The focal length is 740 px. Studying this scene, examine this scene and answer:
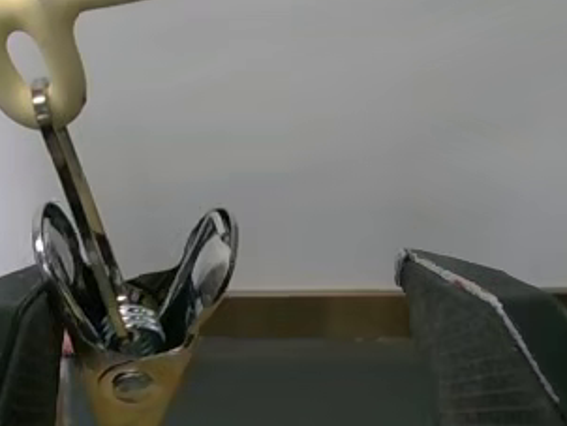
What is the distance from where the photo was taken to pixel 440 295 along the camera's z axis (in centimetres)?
9.8

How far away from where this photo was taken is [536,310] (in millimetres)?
84

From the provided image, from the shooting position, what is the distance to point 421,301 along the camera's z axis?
10.5 cm

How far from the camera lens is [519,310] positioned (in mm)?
83

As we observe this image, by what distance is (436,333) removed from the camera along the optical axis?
100mm

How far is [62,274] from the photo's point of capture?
116 millimetres

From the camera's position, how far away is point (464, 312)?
91mm
